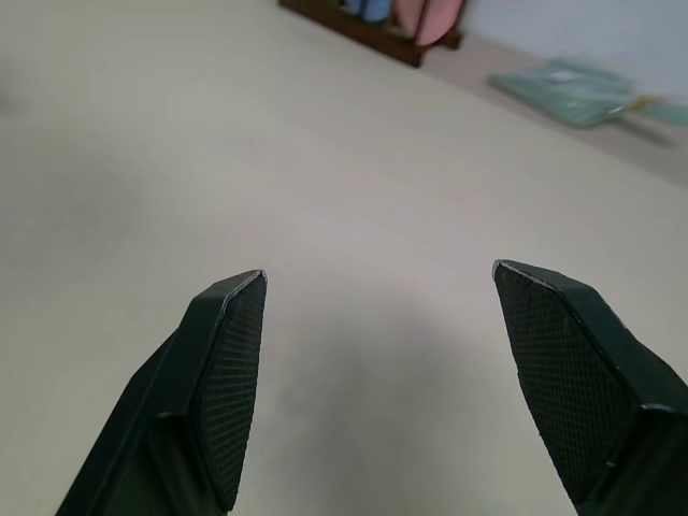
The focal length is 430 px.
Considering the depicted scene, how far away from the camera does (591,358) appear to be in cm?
6.5

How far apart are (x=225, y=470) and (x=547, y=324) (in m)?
0.062

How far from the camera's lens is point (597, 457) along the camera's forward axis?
6.4cm

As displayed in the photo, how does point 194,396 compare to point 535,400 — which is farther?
point 535,400

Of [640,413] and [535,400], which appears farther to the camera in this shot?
[535,400]

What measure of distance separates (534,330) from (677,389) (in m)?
0.026

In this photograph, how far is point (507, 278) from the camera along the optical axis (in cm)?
9.6

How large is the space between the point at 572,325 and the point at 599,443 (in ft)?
0.059

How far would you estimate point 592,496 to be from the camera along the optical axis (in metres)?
0.065

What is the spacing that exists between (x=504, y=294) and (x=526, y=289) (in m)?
0.012

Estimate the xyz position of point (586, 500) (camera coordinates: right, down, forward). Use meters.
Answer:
(0.039, 0.039, 0.067)

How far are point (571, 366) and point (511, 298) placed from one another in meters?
0.027

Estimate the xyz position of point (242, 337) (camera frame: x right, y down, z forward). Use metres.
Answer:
(-0.018, 0.015, 0.081)

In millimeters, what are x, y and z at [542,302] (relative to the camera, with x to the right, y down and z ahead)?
(38, 8, 79)

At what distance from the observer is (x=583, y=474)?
0.220ft

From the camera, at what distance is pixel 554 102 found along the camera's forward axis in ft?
1.437

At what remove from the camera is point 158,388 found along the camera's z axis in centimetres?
6.1

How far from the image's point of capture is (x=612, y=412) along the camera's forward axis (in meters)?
0.061

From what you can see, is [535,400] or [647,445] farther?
[535,400]

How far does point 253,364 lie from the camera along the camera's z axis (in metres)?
0.088
